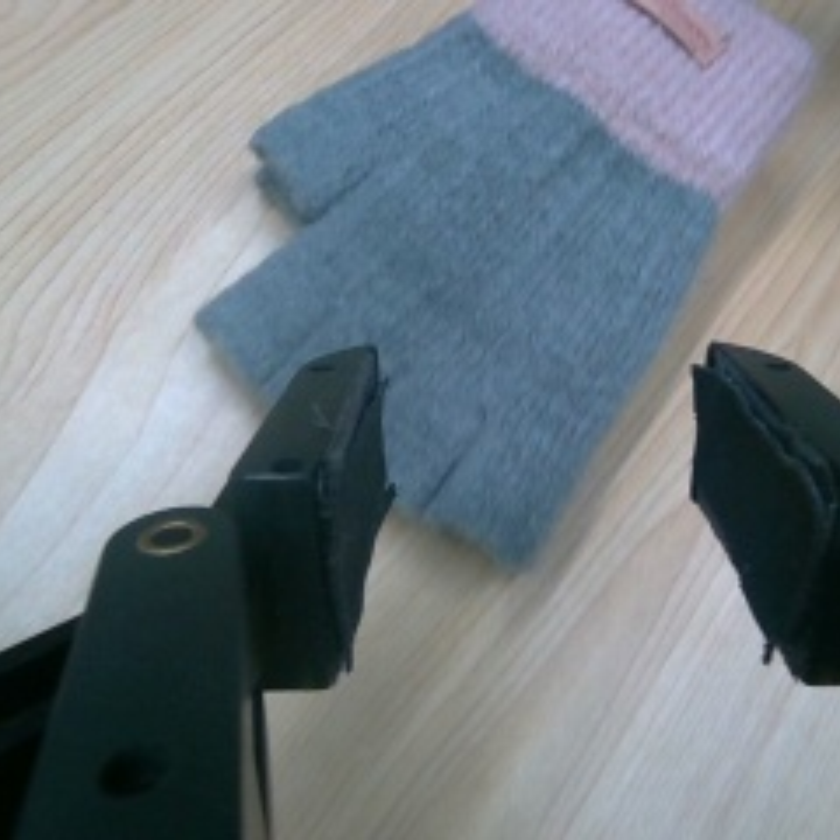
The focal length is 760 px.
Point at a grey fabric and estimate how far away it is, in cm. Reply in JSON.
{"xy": [502, 253], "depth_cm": 17.7}
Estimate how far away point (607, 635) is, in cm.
16.5
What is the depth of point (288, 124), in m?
0.18
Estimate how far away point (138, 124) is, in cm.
20.4
